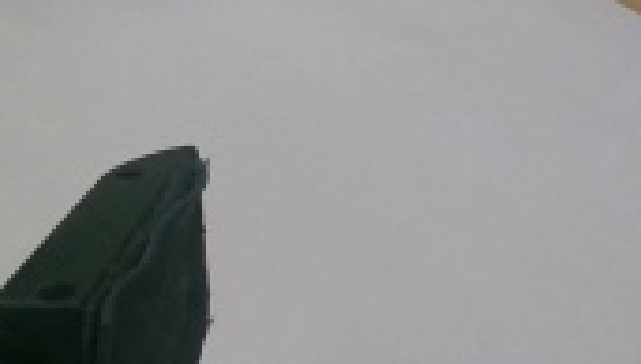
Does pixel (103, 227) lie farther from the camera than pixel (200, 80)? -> No.
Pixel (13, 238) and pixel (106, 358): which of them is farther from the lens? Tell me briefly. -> Pixel (13, 238) is further.
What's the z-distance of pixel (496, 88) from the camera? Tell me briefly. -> Its depth is about 35.2 cm.
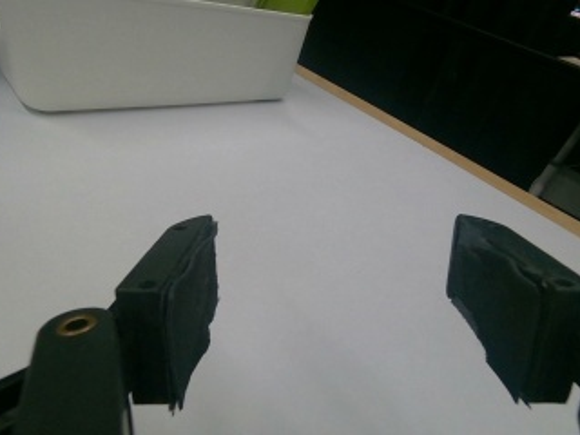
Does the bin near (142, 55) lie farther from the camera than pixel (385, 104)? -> No.
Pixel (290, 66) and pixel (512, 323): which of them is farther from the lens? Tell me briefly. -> Pixel (290, 66) is further.
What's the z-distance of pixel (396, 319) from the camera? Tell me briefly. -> Its depth is about 22.3 cm.
